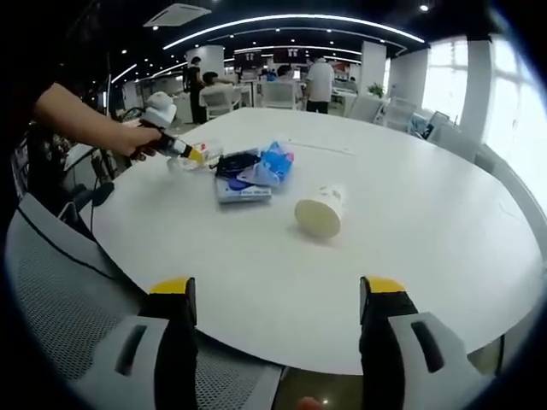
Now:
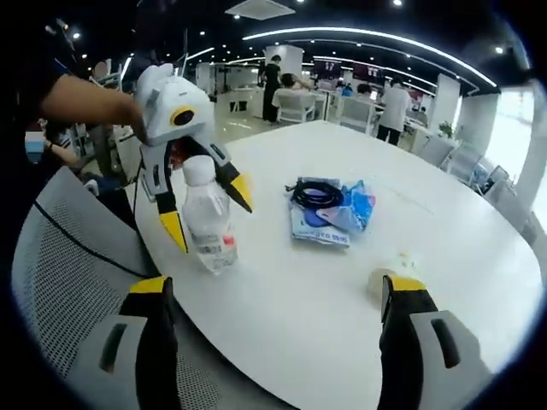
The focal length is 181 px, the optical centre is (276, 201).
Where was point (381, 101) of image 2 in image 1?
[307, 78]
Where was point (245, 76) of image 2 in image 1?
[171, 85]
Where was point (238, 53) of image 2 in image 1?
[161, 64]
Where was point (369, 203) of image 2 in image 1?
[287, 159]
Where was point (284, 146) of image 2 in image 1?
[208, 137]
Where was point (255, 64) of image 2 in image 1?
[179, 71]
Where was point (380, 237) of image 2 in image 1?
[304, 184]
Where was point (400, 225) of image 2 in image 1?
[324, 171]
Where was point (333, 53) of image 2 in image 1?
[253, 43]
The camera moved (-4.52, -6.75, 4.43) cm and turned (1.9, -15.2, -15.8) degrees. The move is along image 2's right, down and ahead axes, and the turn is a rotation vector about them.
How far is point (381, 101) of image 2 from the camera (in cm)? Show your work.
Match in image 1: (307, 78)
Lens distortion: too large to triangulate
Depth ≈ 201.5 cm
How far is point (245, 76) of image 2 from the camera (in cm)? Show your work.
Match in image 1: (171, 85)
Lens distortion: too large to triangulate
Depth ≈ 499.0 cm
